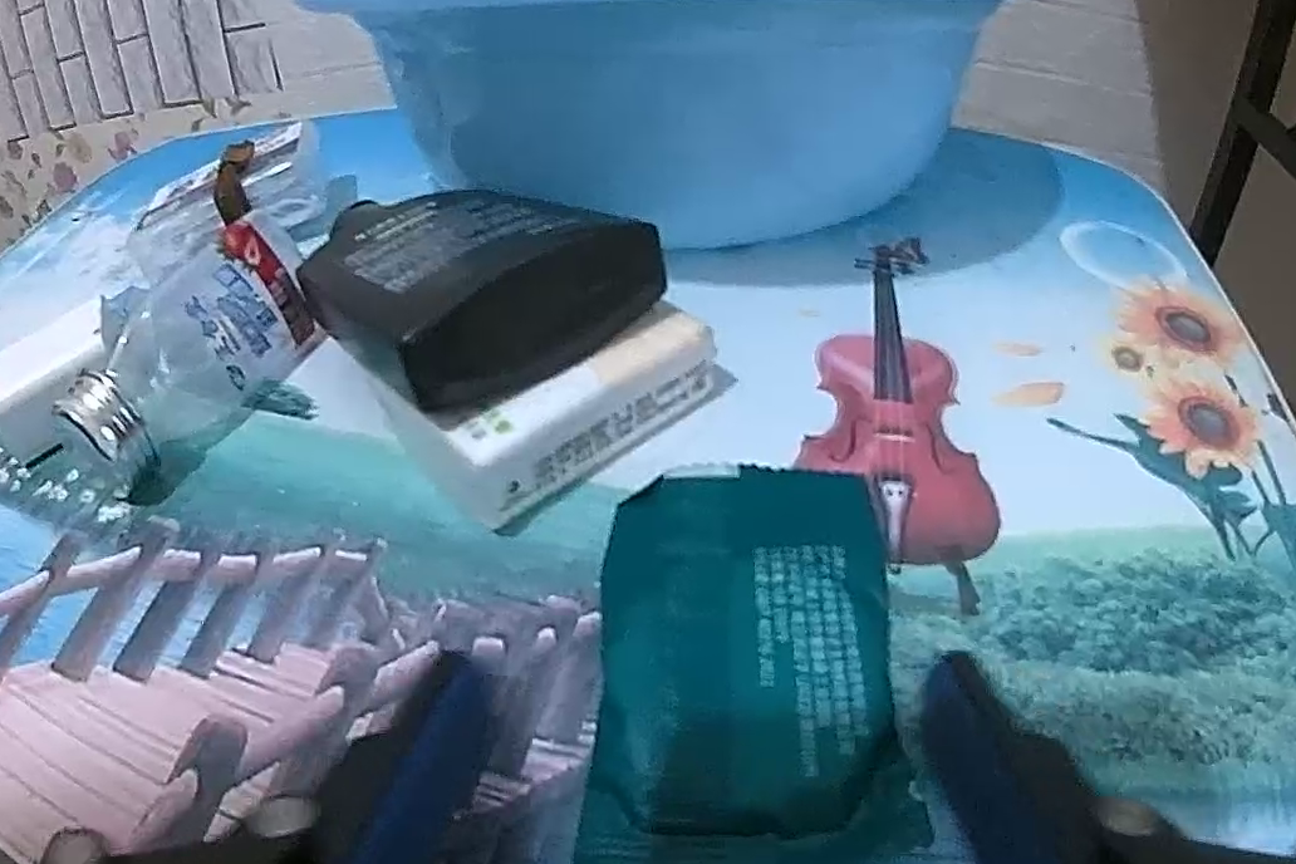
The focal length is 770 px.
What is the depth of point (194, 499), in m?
0.158
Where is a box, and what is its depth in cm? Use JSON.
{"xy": [507, 457], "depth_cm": 14.0}
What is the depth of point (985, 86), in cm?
68.1
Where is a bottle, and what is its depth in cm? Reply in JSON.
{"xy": [227, 322], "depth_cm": 16.9}
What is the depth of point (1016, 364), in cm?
19.1
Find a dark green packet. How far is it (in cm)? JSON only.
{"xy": [751, 759], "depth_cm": 11.0}
